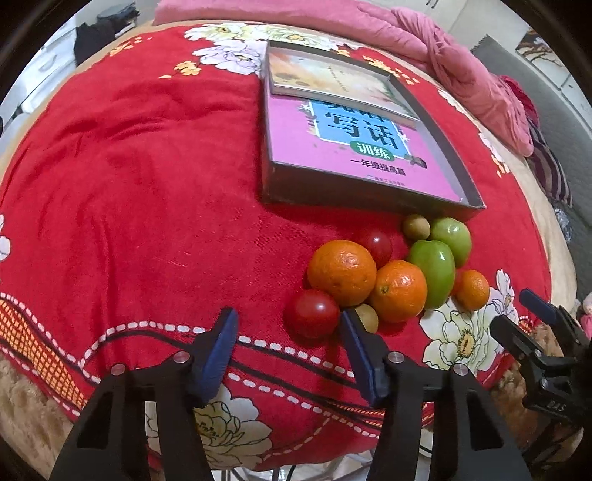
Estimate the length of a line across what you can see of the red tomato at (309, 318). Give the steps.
True size ≈ 2.8 cm
Edges: (302, 336), (322, 291)
Size in pixels = √((322 − 302)² + (336 − 291)²) = 49 px
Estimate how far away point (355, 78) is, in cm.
26.3
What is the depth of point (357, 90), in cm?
24.0
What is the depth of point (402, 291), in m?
0.13
